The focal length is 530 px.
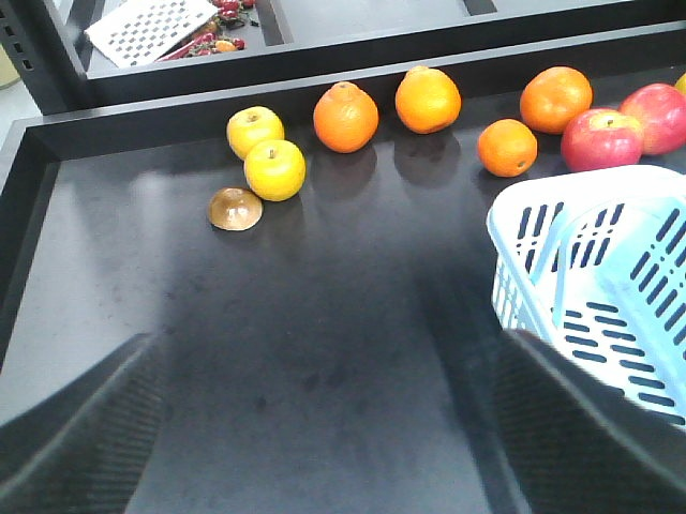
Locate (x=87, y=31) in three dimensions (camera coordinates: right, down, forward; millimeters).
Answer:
(-471, -396, 1031)

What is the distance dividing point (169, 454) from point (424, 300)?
305mm

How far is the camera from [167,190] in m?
0.75

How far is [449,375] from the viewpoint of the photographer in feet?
1.76

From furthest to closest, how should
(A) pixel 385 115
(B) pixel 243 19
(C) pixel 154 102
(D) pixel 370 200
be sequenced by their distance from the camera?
(B) pixel 243 19 → (A) pixel 385 115 → (C) pixel 154 102 → (D) pixel 370 200

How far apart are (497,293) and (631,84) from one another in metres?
0.51

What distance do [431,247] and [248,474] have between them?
327 mm

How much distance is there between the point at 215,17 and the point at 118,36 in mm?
188

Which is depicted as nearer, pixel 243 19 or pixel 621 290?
pixel 621 290

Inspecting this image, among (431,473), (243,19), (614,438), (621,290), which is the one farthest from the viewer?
(243,19)

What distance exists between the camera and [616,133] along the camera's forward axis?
64.2cm

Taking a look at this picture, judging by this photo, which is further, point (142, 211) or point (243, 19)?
point (243, 19)

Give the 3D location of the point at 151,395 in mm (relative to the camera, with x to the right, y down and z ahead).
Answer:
(-39, 34, 115)

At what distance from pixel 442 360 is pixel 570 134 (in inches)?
13.37

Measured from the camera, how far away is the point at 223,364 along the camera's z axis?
559 mm

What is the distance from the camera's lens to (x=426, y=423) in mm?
506

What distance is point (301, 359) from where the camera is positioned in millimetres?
557

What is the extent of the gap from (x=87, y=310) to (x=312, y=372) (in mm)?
277

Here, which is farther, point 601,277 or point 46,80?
point 46,80

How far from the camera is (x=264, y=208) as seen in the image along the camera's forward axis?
2.329 feet

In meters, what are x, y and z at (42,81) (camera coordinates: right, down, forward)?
(-0.399, -0.213, 0.737)

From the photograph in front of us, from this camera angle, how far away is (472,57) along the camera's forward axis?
2.611 feet

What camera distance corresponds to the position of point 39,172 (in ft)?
2.50
